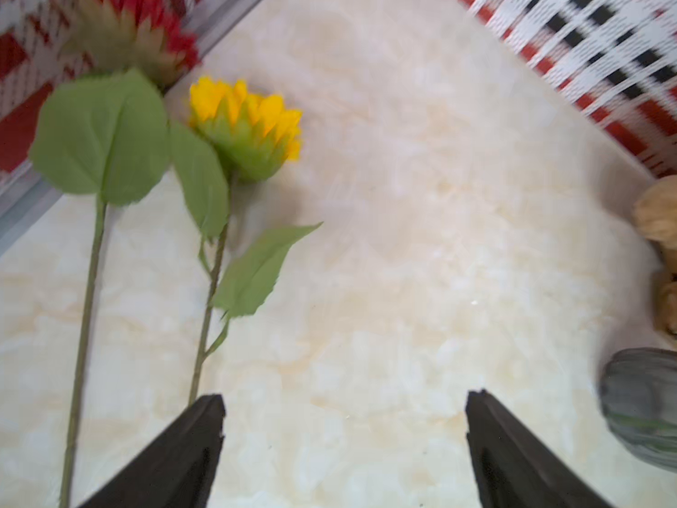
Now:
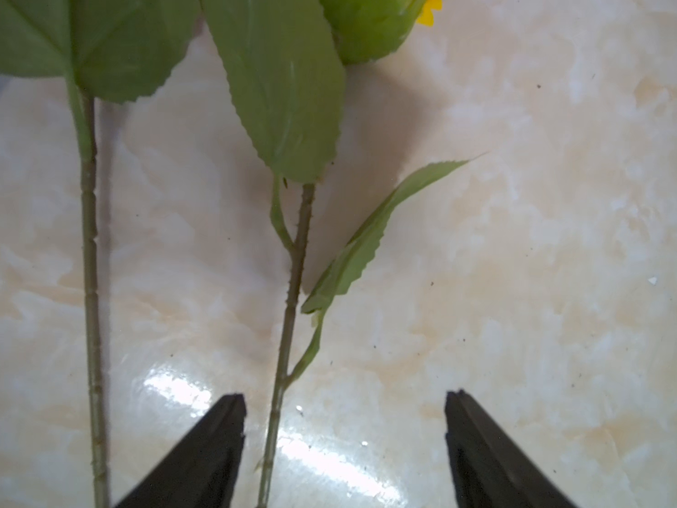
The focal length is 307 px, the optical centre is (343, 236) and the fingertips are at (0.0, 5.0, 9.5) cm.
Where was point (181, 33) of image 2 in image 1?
[158, 171]
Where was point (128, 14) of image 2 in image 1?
[132, 165]
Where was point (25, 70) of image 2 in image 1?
[78, 191]
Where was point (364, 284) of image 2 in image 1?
[266, 309]
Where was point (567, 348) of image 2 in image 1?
[419, 351]
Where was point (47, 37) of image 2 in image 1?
[91, 176]
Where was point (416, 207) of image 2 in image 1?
[299, 260]
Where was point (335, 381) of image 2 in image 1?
[246, 376]
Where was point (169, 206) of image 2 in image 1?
[141, 262]
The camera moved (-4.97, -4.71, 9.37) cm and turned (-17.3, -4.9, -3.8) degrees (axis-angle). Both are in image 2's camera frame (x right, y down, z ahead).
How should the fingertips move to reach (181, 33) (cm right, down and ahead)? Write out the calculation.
Same point in image 1: (158, 171)
Lens distortion: small, but non-square pixels can throw off triangulation
Estimated depth ≈ 11.4 cm
Right of the camera ≈ -6.1 cm
Down from the camera ≈ -7.1 cm
Offset = (right, down, depth) − fingertips = (-6.1, -7.1, 11.4) − (0.0, 5.0, 9.5) = (-6.1, -12.1, 1.9) cm
Between the fingers? no
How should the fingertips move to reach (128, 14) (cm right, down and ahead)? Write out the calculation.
Same point in image 1: (132, 165)
Lens distortion: small, but non-square pixels can throw off triangulation
Estimated depth ≈ 9.9 cm
Right of the camera ≈ -7.0 cm
Down from the camera ≈ -6.7 cm
Offset = (right, down, depth) − fingertips = (-7.0, -6.7, 9.9) − (0.0, 5.0, 9.5) = (-7.0, -11.7, 0.4) cm
Between the fingers? no
